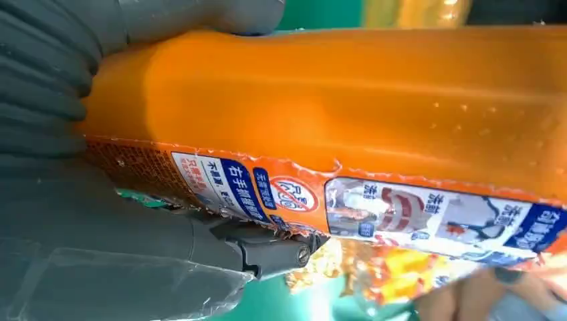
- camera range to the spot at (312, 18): 223 mm.
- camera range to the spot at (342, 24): 233 mm.
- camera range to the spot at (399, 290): 470 mm.
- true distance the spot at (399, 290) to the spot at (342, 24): 423 mm.
